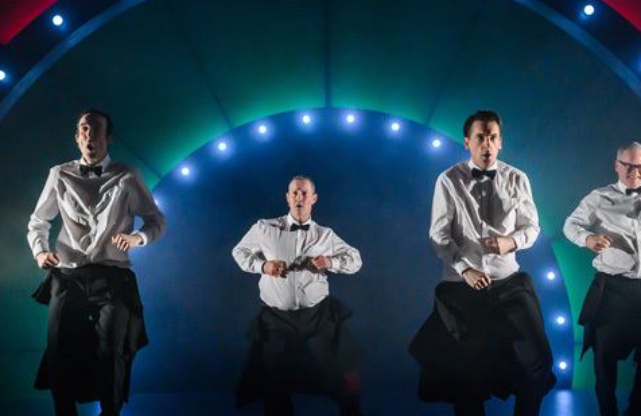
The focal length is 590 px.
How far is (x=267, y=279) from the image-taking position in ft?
15.1

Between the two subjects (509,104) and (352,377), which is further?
(509,104)

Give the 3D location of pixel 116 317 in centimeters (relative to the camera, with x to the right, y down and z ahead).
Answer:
(-122, 66, 366)

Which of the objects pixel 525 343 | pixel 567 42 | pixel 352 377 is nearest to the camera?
pixel 525 343

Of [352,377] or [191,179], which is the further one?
[191,179]

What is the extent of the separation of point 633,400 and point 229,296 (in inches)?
165

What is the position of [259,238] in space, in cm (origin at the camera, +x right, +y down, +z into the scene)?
(-48, 25, 480)

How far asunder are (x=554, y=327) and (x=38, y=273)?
5.50 meters

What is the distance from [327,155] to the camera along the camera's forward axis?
6.83 metres

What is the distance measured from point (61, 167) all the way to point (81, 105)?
2.75m

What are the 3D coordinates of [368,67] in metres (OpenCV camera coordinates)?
(0.54, -1.56, 6.65)

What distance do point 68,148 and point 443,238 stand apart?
14.9ft

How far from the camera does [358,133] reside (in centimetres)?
683

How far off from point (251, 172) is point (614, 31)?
398 cm

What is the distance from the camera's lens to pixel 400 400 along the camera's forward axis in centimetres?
594

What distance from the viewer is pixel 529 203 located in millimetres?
3496

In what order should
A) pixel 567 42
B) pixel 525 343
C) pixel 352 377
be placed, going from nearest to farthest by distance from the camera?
pixel 525 343
pixel 352 377
pixel 567 42

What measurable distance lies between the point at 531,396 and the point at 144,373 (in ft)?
15.7

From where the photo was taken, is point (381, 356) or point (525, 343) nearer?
point (525, 343)

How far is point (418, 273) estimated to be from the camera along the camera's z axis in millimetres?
6589

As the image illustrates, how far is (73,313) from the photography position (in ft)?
12.0

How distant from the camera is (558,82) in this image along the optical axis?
238 inches

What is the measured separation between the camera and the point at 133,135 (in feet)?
21.9
